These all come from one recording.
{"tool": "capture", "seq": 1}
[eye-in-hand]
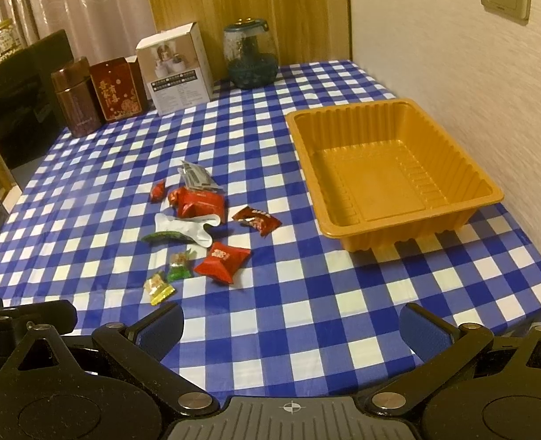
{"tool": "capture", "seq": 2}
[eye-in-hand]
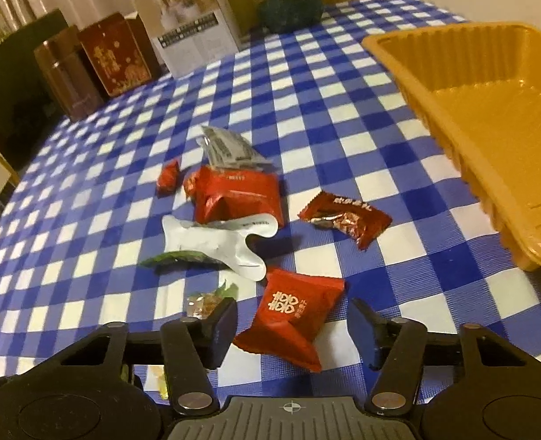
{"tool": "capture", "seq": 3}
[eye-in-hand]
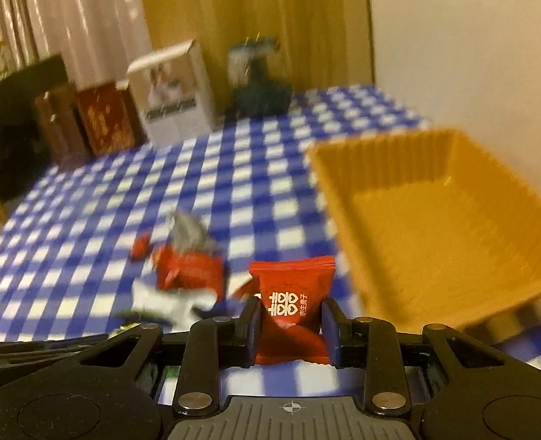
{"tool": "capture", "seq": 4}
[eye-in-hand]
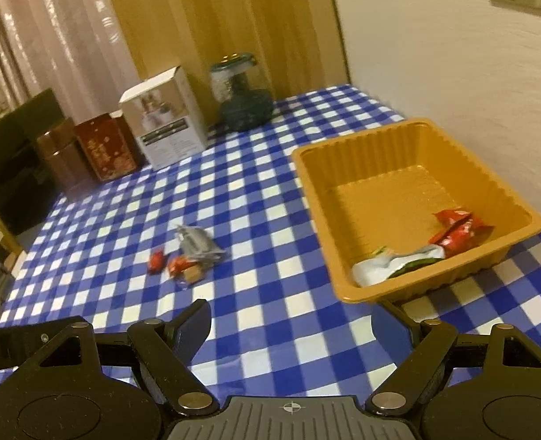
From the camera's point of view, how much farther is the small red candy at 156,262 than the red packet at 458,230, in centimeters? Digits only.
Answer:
18.5
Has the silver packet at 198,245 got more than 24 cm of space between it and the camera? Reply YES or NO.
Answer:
YES.
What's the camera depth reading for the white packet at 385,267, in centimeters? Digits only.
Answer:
29.1
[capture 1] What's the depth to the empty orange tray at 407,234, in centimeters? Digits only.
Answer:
35.3
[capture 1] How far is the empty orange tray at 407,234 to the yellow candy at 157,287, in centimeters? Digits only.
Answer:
29.5
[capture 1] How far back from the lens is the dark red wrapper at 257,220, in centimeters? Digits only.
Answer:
41.5
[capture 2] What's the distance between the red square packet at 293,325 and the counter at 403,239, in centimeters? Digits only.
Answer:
9.5
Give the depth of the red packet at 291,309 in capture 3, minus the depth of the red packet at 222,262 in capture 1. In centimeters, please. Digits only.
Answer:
-22.5
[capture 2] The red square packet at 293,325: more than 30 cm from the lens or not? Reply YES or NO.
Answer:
NO.
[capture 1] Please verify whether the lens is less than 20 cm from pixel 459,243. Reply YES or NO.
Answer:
NO.
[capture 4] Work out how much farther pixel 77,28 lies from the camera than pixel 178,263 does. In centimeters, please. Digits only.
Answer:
81.6
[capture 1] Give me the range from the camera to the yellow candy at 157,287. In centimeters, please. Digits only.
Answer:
36.3
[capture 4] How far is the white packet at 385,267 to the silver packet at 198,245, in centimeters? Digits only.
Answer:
23.9
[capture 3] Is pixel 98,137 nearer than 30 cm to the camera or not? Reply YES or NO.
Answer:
NO.
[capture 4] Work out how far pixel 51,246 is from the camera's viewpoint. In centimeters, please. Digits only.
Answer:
60.9
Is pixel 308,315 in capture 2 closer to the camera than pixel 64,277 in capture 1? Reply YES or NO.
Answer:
YES.
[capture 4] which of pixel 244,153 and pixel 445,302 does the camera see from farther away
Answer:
pixel 244,153
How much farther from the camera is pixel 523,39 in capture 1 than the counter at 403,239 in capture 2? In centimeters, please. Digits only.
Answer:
5.4
